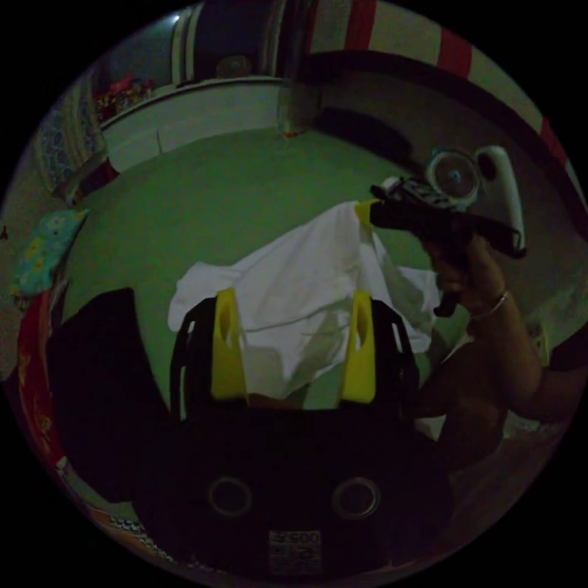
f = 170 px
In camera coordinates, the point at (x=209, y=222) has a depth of 0.424m.
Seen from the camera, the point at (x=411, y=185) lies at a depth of 0.457m.
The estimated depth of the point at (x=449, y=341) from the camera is 0.331m.
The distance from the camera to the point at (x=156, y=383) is 0.232m.
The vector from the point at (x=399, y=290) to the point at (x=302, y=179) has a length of 0.532m.
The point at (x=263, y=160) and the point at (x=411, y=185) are 0.646m apart.
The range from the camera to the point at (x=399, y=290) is 0.365m.
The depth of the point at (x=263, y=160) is 0.649m.
